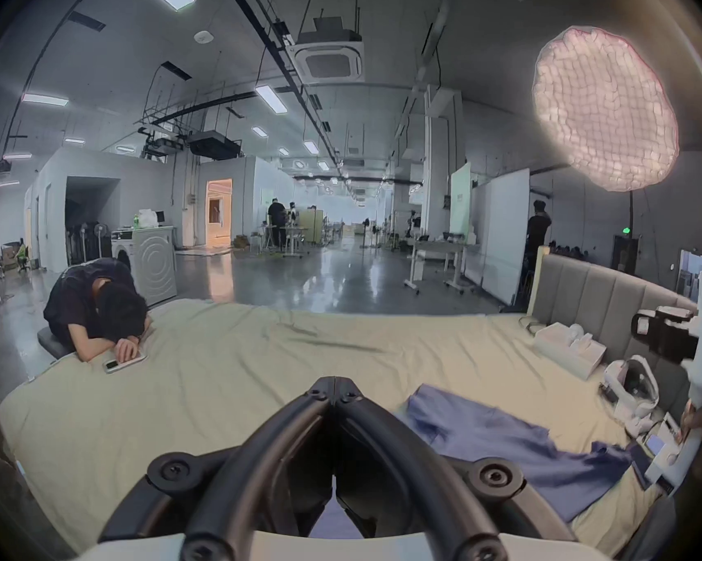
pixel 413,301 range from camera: 113.7 in
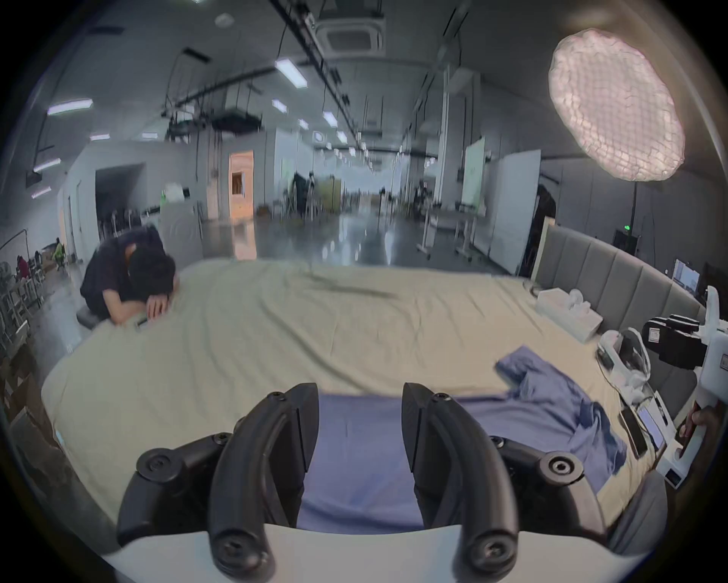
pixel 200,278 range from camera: 31.5 in
